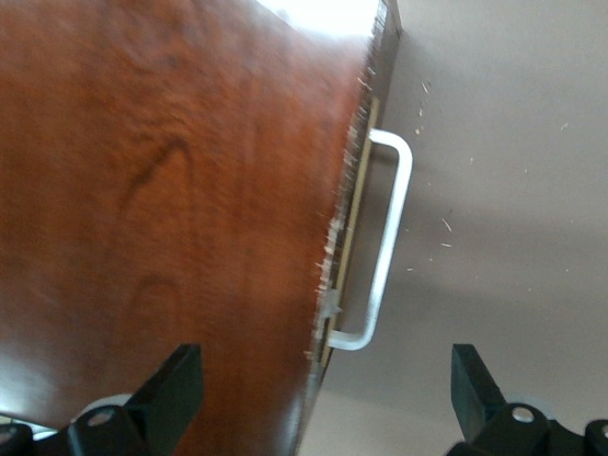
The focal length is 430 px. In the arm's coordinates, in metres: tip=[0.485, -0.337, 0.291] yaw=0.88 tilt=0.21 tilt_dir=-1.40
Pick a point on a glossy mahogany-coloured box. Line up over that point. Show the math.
Glossy mahogany-coloured box: pixel (193, 75)
Where the gripper would land: (383, 188)
Offset right in the image ≈ -0.091 m
Offset up in the image ≈ 0.110 m
Image right, in the arm's axes = (cos(yaw), sin(yaw)) = (cos(0.88), sin(0.88)) = (0.637, 0.771)
Image up, in the arm's axes = (-sin(yaw), cos(yaw)) = (-0.771, 0.637)
Move = offset right × image right + offset up × image up = -0.091 × (0.637, 0.771) + 0.110 × (-0.771, 0.637) = (-0.143, 0.000) m
Goal = tip + move = (0.485, -0.337) + (-0.143, 0.000) = (0.342, -0.337) m
Distance to move = √((-0.143)² + 0.000²) = 0.143 m
Lined up before moving (within 0.02 m)? 0.143 ≥ 0.02, so no
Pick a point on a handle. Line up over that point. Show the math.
Handle: pixel (356, 340)
Where the gripper would land: (383, 188)
Offset right in the image ≈ -0.011 m
Offset up in the image ≈ -0.089 m
Image right, in the arm's axes = (cos(yaw), sin(yaw)) = (cos(0.88), sin(0.88)) = (0.637, 0.771)
Image up, in the arm's axes = (-sin(yaw), cos(yaw)) = (-0.771, 0.637)
Move = offset right × image right + offset up × image up = -0.011 × (0.637, 0.771) + (-0.089) × (-0.771, 0.637) = (0.062, -0.065) m
Goal = tip + move = (0.485, -0.337) + (0.062, -0.065) = (0.547, -0.402) m
Distance to move = √(0.062² + (-0.065)²) = 0.090 m
Lined up before moving (within 0.02 m)? 0.090 ≥ 0.02, so no
